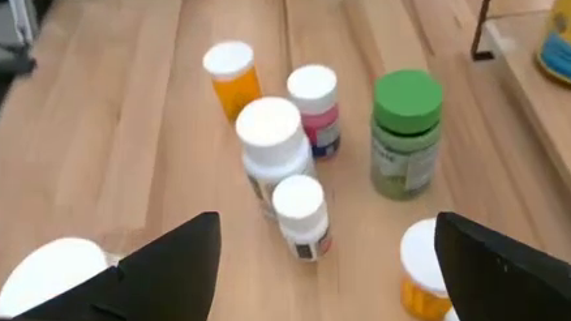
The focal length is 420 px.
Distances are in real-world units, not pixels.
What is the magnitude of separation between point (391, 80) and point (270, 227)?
147 millimetres

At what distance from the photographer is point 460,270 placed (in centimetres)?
9.2

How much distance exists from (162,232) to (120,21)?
339 millimetres

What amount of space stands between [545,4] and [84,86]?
523mm

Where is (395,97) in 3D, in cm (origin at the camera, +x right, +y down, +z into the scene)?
(7.2, -4.1, 27.3)

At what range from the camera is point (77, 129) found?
1.447 feet

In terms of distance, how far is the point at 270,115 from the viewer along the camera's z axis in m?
0.28

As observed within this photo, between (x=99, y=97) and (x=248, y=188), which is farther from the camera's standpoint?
(x=99, y=97)

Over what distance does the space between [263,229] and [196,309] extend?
253 millimetres

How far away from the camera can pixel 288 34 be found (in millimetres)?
488

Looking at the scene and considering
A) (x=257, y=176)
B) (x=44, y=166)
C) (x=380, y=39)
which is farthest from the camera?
(x=380, y=39)

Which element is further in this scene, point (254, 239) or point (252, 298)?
point (254, 239)

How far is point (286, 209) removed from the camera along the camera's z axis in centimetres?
26.7

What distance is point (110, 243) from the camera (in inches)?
13.83

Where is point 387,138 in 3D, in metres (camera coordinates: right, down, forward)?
(0.070, -0.015, 0.287)

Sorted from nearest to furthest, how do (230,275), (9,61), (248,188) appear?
(230,275), (248,188), (9,61)

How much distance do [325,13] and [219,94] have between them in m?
0.19

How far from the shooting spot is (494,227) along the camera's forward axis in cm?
31.1

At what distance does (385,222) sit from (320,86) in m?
0.12

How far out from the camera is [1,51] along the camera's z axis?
55.0cm

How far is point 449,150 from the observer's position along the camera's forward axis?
14.11 inches

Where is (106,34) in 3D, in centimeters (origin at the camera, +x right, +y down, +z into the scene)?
(-22.9, -16.1, 54.2)

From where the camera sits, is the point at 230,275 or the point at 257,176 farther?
the point at 230,275
